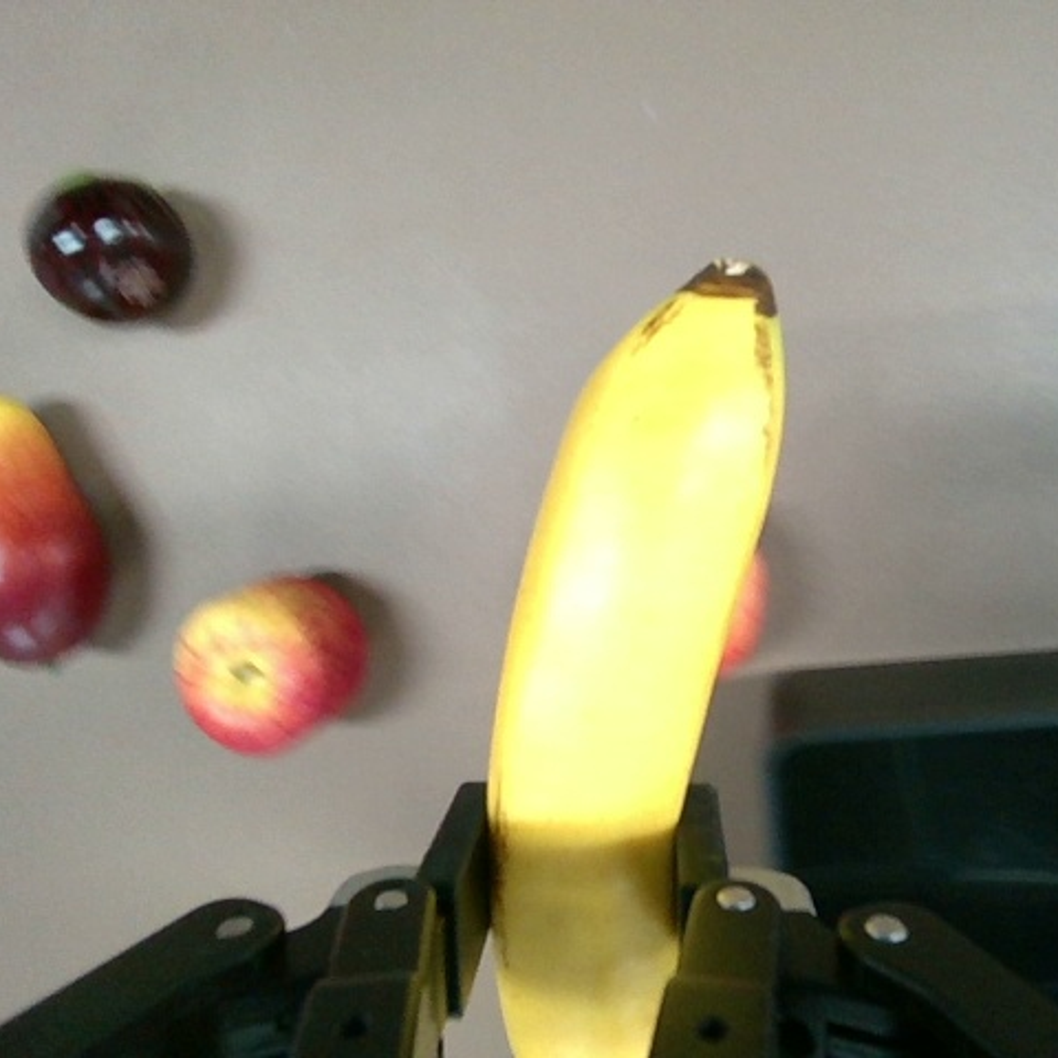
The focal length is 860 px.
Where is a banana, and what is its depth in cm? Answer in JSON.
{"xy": [657, 494], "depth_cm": 13.0}
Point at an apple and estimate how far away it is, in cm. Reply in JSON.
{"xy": [270, 655], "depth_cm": 34.4}
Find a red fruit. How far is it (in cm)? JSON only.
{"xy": [16, 545], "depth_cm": 36.1}
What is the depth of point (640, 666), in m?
0.134
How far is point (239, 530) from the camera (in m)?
0.404
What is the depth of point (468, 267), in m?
0.377
